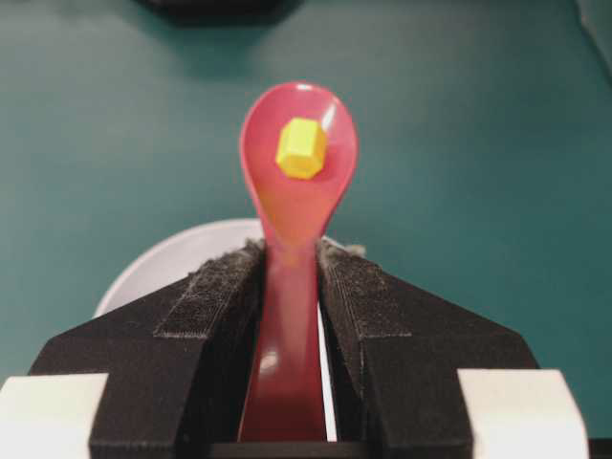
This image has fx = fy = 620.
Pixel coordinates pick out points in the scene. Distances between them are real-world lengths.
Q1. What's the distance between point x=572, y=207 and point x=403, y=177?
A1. About 128 millimeters.

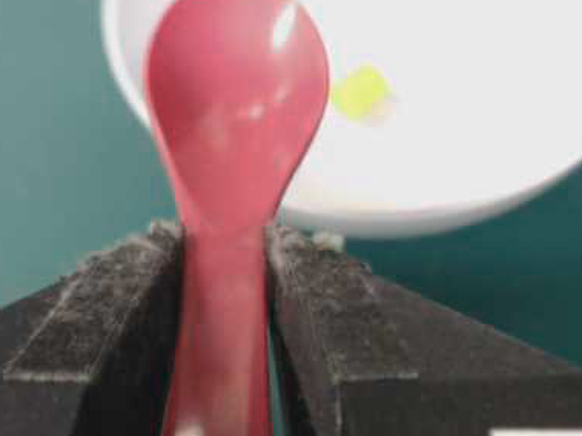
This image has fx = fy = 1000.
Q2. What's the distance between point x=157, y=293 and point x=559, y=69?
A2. About 207 millimeters.

